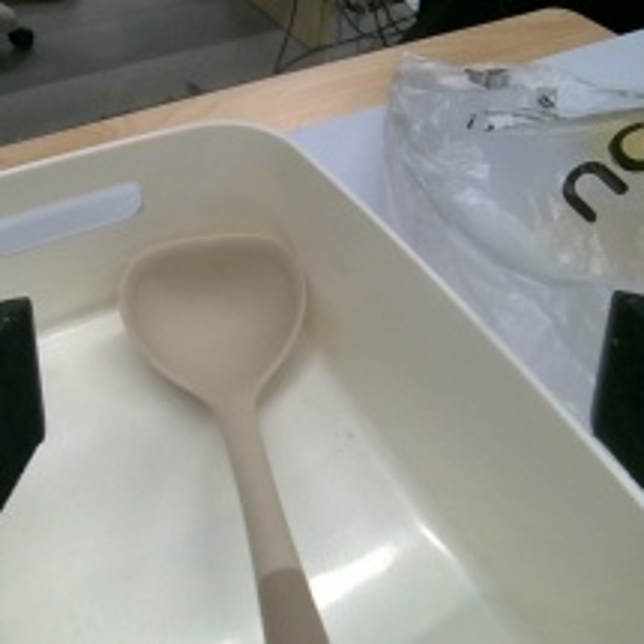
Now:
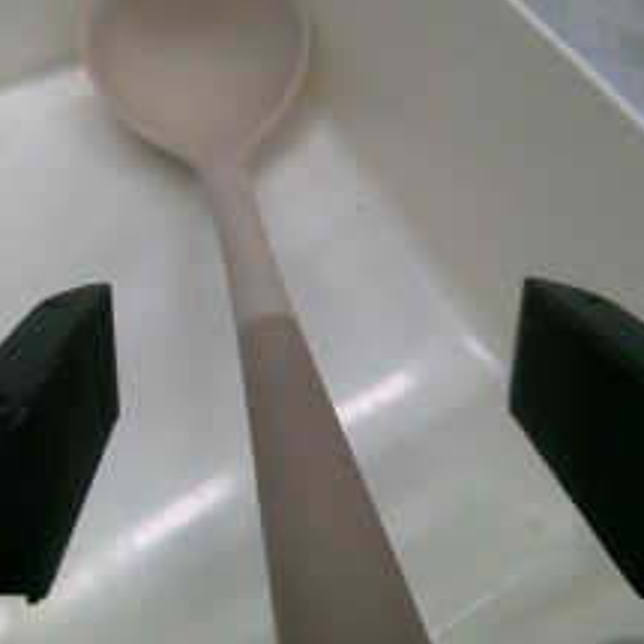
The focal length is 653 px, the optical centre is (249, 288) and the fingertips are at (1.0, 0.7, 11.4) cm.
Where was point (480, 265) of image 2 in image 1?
[453, 492]
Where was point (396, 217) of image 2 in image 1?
[381, 444]
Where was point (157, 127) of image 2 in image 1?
[180, 371]
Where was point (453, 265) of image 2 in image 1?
[430, 490]
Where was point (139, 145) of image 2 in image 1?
[164, 383]
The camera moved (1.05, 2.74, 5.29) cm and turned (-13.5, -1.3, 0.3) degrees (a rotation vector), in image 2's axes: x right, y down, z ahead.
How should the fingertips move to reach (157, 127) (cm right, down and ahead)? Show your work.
Same point in image 1: (180, 371)
Lens distortion: small
Without the rotation = (180, 371) rotated by (13.5, 1.3, -0.3) degrees = (195, 217)
Disparity in y = 217 - 127 = 90 px
Pixels from centre = 217 - 288 = -71 px
Depth = (focal length * move down - pixels from centre * move ahead) / disparity = (653 * 2.74 - (-71) * 5.29) / 90 = (1789.22 - (-375.59)) / 90 = 2164.81 / 90 = 24.1 cm
Right of the camera = (x - centre x) * depth / focal length = (157 - 249) * 24.1 / 653 = -3.4 cm
Down from the camera = (y - centre y) * depth / focal length = (127 - 288) * 24.1 / 653 = -5.9 cm
From the fingertips = (right, down, depth) - fingertips = (-3.4, -5.9, 24.1) - (1.0, 0.7, 11.4) = (-4.4, -6.6, 12.7) cm
Between the fingers? no
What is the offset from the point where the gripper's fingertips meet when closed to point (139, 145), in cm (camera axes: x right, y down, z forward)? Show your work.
Same point in image 1: (164, 383)
Lens distortion: small
Without the rotation = (164, 383) rotated by (13.5, 1.3, -0.3) degrees = (180, 229)
Disparity in y = 229 - 145 = 84 px
Pixels from centre = 229 - 288 = -59 px
Depth = (focal length * move down - pixels from centre * move ahead) / disparity = (653 * 2.74 - (-59) * 5.29) / 84 = (1789.22 - (-312.11)) / 84 = 2101.33 / 84 = 25.0 cm
Right of the camera = (x - centre x) * depth / focal length = (139 - 249) * 25.0 / 653 = -4.2 cm
Down from the camera = (y - centre y) * depth / focal length = (145 - 288) * 25.0 / 653 = -5.5 cm
From the fingertips = (right, down, depth) - fingertips = (-4.2, -5.5, 25.0) - (1.0, 0.7, 11.4) = (-5.2, -6.2, 13.6) cm
Between the fingers? no
